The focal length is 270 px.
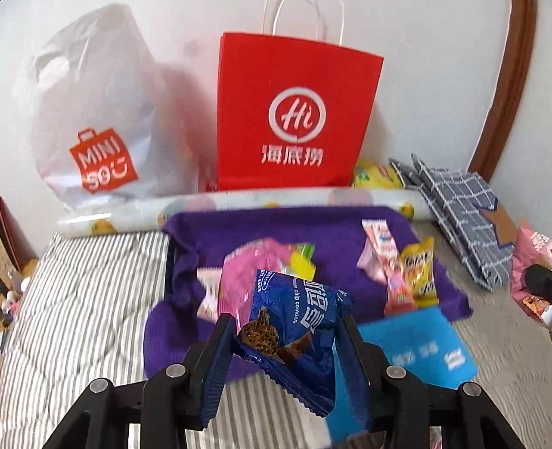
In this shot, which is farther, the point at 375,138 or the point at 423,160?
the point at 423,160

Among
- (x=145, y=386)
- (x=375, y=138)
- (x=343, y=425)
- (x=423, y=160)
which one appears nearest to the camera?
(x=145, y=386)

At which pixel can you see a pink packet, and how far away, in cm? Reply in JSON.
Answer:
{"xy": [246, 271], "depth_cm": 22.2}

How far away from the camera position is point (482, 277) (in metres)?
0.328

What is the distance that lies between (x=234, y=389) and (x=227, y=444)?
2.02 inches

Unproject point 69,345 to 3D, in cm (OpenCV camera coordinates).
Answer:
(-22.4, 12.0, 19.7)

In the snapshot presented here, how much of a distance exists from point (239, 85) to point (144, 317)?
0.310 m

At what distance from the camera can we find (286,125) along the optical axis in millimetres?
371

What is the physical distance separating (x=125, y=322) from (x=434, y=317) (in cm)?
31.5

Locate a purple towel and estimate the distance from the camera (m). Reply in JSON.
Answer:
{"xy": [315, 226], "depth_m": 0.389}

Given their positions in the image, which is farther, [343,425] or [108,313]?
[108,313]

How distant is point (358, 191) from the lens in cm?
41.8

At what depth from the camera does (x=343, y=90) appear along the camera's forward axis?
1.132 ft

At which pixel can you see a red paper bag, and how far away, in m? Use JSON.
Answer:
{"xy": [293, 114], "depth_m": 0.363}

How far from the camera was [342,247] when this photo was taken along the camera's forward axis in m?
0.362

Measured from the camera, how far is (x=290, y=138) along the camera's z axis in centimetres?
38.4

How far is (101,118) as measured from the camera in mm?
261

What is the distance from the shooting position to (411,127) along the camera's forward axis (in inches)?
20.54

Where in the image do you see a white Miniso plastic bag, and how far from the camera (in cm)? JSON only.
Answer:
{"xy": [95, 118], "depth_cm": 25.8}

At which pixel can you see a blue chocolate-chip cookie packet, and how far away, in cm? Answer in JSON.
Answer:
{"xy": [302, 330], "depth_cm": 10.0}

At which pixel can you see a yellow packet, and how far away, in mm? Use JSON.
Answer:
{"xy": [420, 271], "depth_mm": 272}

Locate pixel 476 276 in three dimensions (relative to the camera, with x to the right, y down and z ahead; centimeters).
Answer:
(32.7, 7.6, 33.9)

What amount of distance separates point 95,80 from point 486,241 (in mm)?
658
